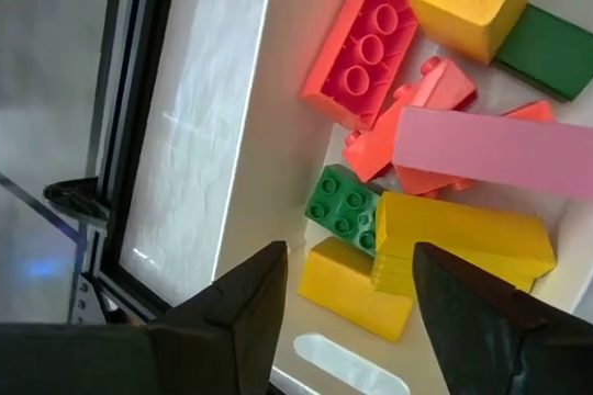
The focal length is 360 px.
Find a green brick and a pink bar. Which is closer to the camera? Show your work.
Green brick: pixel (551, 54), depth ~ 14.9 cm
Pink bar: pixel (556, 158), depth ~ 12.6 cm
Depths: 12.6 < 14.9
Answer: pink bar
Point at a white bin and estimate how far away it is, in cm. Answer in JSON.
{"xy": [286, 140], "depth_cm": 17.2}
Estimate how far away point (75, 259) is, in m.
1.831
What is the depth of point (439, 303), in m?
0.087
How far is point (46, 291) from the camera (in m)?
2.013
